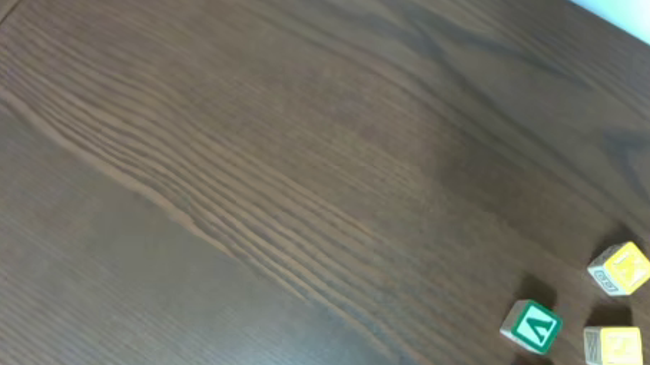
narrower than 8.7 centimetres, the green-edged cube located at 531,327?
Yep.
